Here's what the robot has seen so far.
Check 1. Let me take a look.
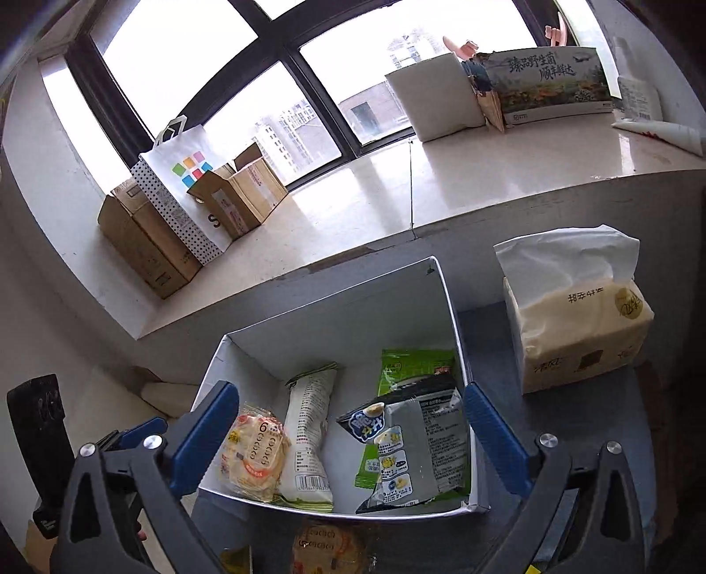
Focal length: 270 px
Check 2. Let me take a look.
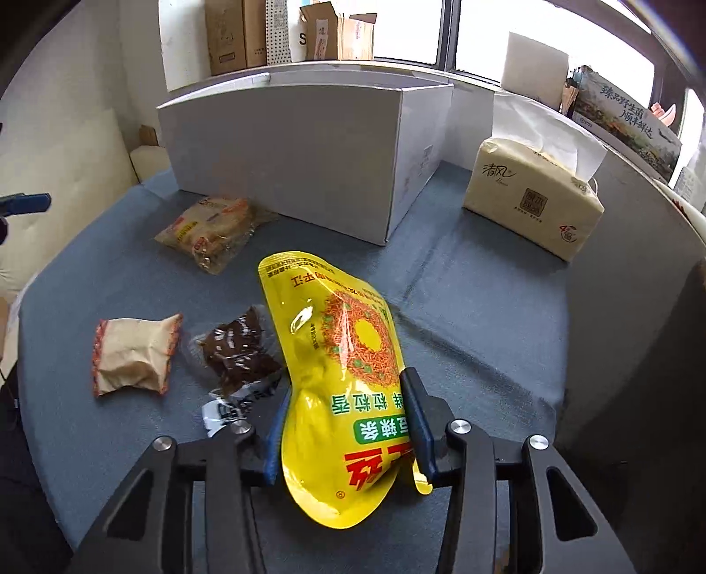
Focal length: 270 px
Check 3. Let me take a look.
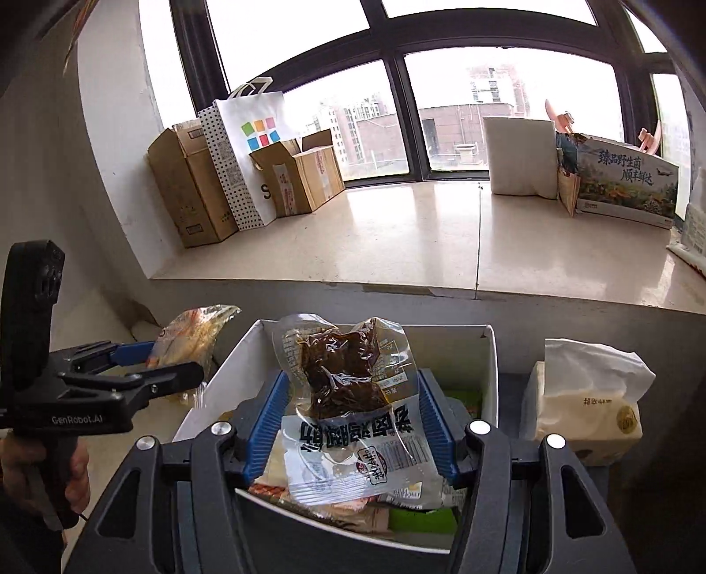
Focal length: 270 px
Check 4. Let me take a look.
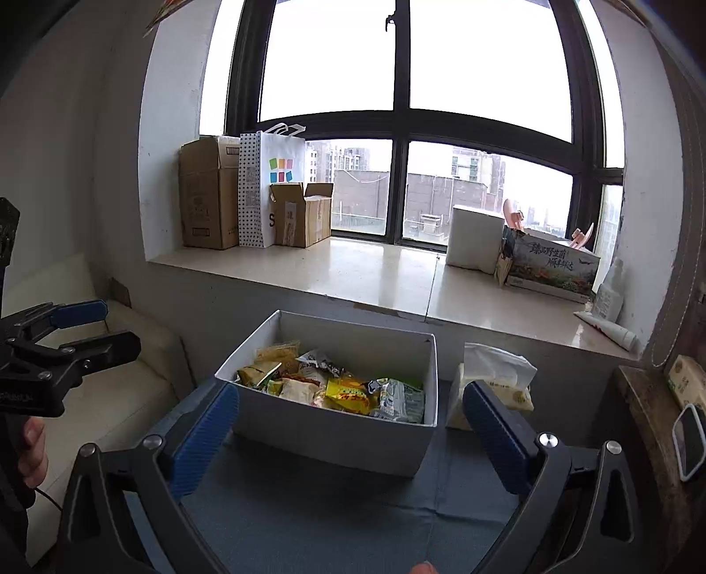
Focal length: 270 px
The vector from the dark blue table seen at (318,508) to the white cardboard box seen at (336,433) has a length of 11.1 centimeters.
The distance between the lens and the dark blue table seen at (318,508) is 27.6 centimeters.
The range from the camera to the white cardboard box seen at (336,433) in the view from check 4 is 30.6 centimeters.
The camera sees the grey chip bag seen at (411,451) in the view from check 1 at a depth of 16.7 centimeters.
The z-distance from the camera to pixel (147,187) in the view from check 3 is 65.2 centimeters.
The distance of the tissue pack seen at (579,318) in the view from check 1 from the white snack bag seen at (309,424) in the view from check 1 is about 27.4 centimeters.
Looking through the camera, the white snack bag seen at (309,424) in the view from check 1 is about 26.8 centimeters away.
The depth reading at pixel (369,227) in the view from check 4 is 105.7 centimeters.
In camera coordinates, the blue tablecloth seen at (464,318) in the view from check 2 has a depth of 16.9 centimeters.
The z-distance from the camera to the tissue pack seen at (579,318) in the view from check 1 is 15.6 centimeters.
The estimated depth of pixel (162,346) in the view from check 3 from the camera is 18.3 centimeters.
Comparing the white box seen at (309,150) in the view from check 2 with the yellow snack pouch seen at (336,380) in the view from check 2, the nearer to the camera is the yellow snack pouch.
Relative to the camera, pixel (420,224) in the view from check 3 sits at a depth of 45.7 centimeters.
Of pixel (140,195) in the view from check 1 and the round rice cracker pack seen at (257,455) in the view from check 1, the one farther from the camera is pixel (140,195) in the view from check 1.
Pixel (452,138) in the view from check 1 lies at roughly 45.1 centimeters from the camera.
